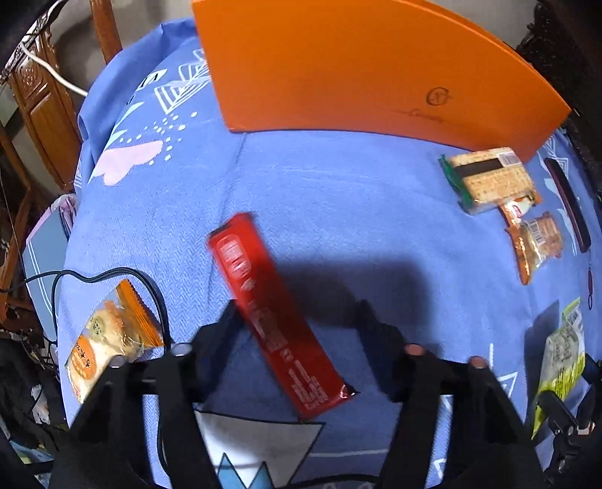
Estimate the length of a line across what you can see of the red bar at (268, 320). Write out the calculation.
Physical span: about 2.6 cm
Endpoints: (250, 331), (296, 304)
Apparent span = sqrt((296 - 250)^2 + (331 - 304)^2) = 53 px
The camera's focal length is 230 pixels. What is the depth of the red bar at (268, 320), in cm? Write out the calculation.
Depth = focal length * physical span / apparent span = 230 * 2.6 / 53 = 11.3 cm
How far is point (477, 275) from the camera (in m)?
0.13
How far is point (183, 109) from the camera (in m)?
0.19
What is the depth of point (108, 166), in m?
0.16
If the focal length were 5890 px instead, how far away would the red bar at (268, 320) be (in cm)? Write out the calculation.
Depth = focal length * physical span / apparent span = 5890 * 2.6 / 53 = 288.9 cm
